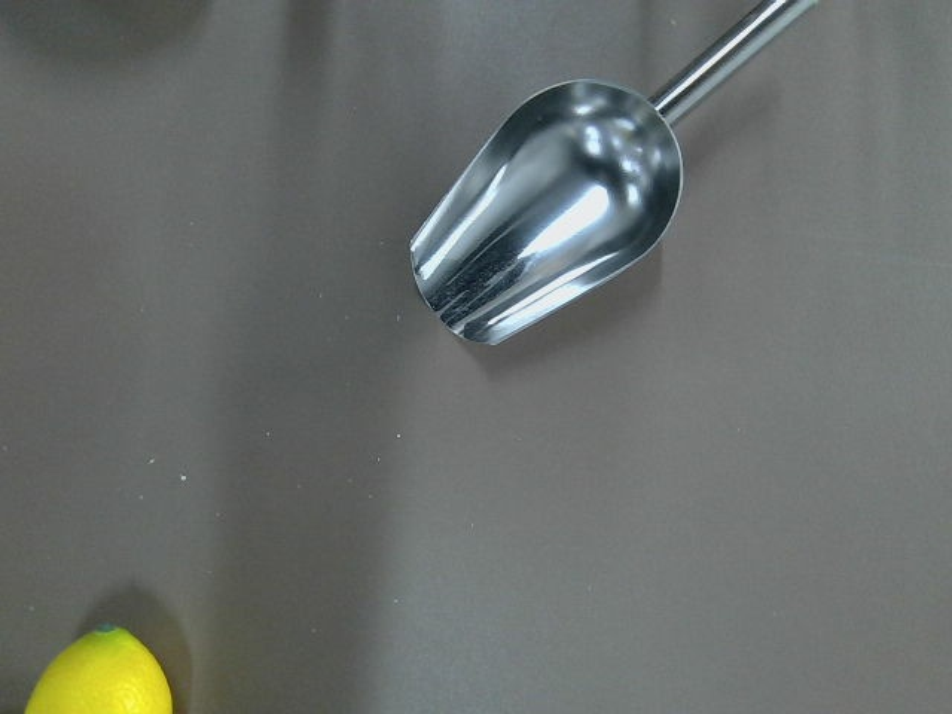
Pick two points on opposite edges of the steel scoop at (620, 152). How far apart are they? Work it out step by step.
Actual span ≈ 8.4 cm
Opposite edges: (554, 86), (676, 208)
Span in the image = sqrt((676 - 554)^2 + (208 - 86)^2) = 173 px
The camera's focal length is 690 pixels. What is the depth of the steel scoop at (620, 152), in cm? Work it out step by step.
Distance from the camera = focal length * actual span / span in the image = 690 * 8.4 / 173 = 33.5 cm
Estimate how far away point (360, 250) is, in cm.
37.4
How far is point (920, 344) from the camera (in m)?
0.364
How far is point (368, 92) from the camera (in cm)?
38.0
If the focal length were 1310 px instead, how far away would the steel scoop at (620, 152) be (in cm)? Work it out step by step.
Distance from the camera = focal length * actual span / span in the image = 1310 * 8.4 / 173 = 63.6 cm
